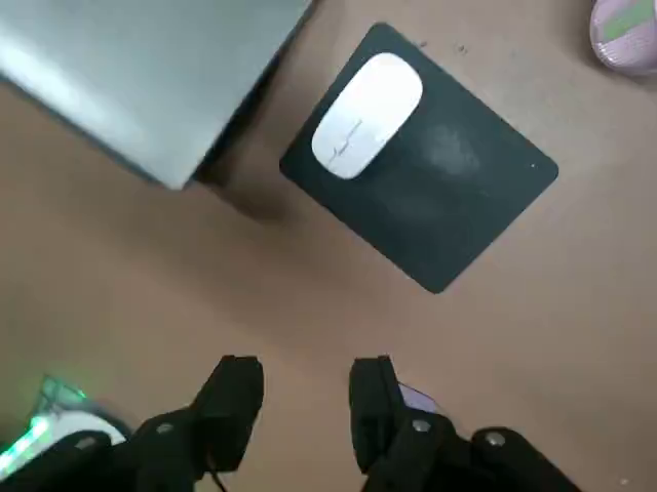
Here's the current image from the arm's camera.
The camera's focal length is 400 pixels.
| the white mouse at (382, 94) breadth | 2.2 in |
